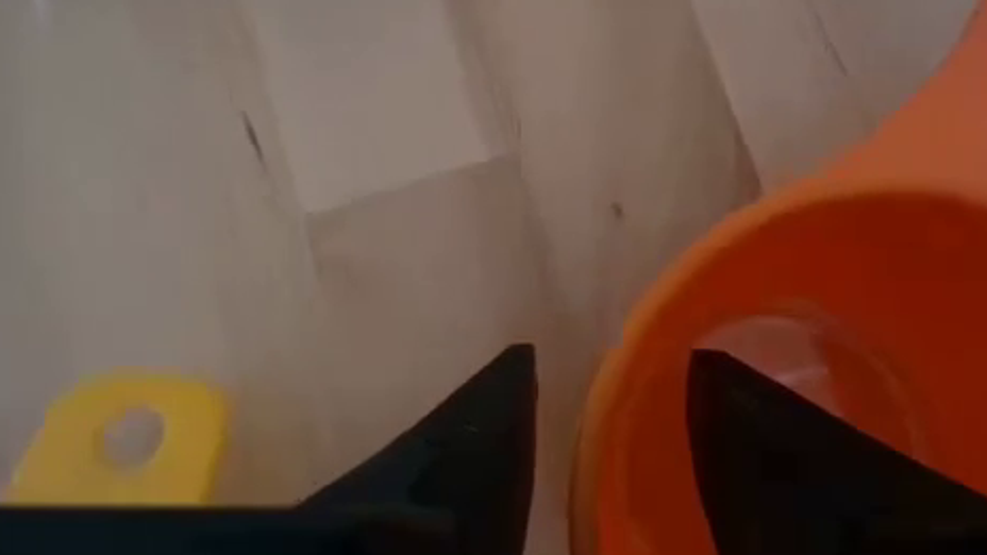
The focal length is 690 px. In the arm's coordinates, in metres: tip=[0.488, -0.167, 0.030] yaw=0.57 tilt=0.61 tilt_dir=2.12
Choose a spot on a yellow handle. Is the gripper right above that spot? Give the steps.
Yellow handle: at (71, 475)
Spot straight below the gripper: (610, 393)
Error right in the image ~ -0.084 m
Error up in the image ~ -0.014 m
Image right, in the arm's axes = (cos(yaw), sin(yaw)) = (cos(0.57), sin(0.57)) = (0.842, 0.540)
Image up, in the arm's axes = (-sin(yaw), cos(yaw)) = (-0.540, 0.842)
Move = error right * image right + error up * image up = -0.084 * (0.842, 0.540) + (-0.014) * (-0.540, 0.842) = (-0.063, -0.057) m
Target = tip + move = (0.488, -0.167) + (-0.063, -0.057) = (0.425, -0.224) m
Length of the move = sqrt((-0.063)**2 + (-0.057)**2) = 0.085 m
Lined up (within 0.02 m)? 0.085 >= 0.02, so no
